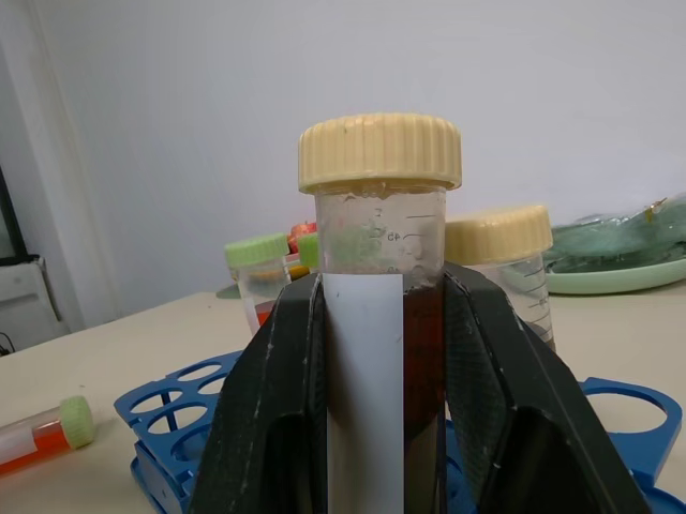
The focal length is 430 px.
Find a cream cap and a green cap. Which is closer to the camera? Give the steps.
Cream cap: at (391, 147), depth: about 7.1 cm
Green cap: at (255, 251), depth: about 22.7 cm
Depths: 7.1 < 22.7
Closer to the camera: cream cap
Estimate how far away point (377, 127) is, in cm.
7.1
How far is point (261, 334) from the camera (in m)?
0.068
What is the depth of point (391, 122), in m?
0.071
